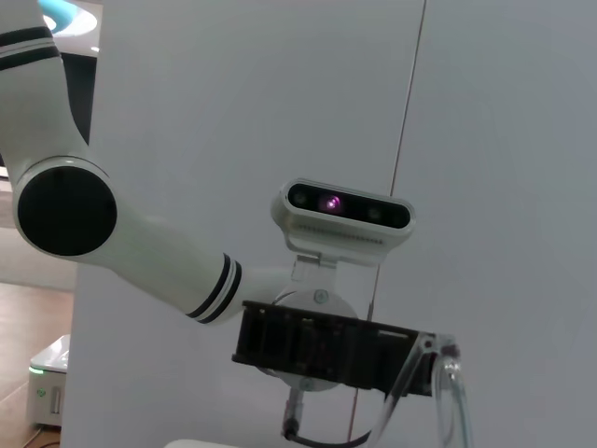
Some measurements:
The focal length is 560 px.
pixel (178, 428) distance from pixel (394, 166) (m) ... 0.443
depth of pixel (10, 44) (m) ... 0.378
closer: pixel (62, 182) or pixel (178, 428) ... pixel (62, 182)
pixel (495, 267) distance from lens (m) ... 0.729
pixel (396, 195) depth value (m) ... 0.721
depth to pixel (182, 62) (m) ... 0.715
